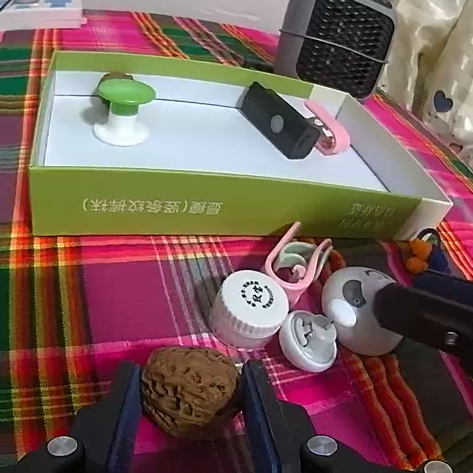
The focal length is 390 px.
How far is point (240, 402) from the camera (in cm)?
10.8
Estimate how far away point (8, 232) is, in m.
0.157
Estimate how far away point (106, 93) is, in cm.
19.4
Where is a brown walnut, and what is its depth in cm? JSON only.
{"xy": [190, 398], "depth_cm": 10.3}
